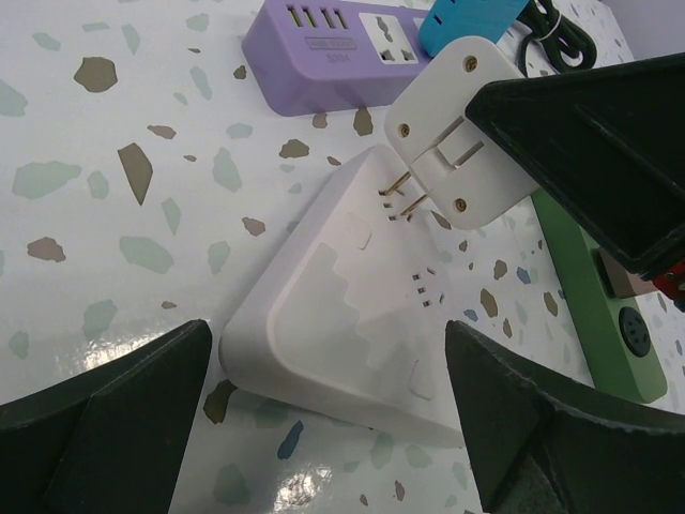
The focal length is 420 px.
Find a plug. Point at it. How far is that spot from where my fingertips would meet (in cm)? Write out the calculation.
Where the fingertips would meet: at (326, 329), depth ≈ 14.8 cm
Plug: at (472, 181), depth ≈ 16.5 cm
Ahead = object depth − fingertip depth = 16.5 − 14.8 = 1.7 cm
Right of the fingertips ≈ 5.7 cm
Down from the fingertips ≈ -5.6 cm
Straight-line distance = √(ahead² + right² + down²) = √(1.7² + 5.7² + (-5.6)²) = 8.2 cm
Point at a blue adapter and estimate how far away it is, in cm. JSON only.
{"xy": [453, 20], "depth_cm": 23.2}
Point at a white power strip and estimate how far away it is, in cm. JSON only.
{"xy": [336, 334], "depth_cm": 14.6}
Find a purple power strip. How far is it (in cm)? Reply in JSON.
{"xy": [319, 56], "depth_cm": 20.5}
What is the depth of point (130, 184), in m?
0.165
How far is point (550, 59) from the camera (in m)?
0.444
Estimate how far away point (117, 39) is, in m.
0.181
